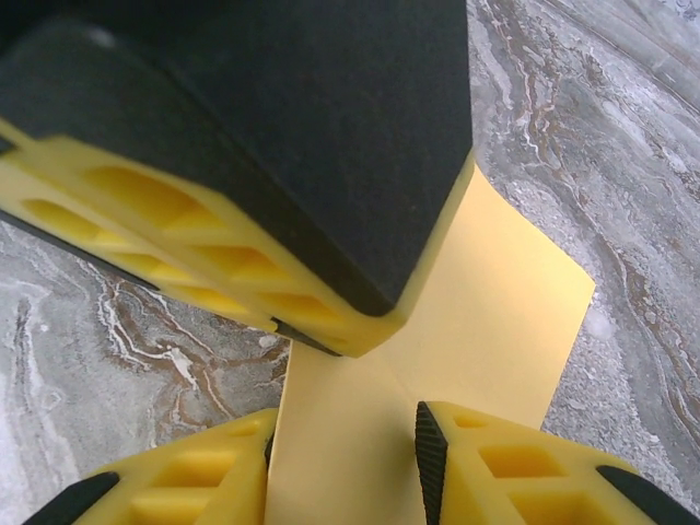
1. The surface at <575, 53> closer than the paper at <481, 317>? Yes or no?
No.
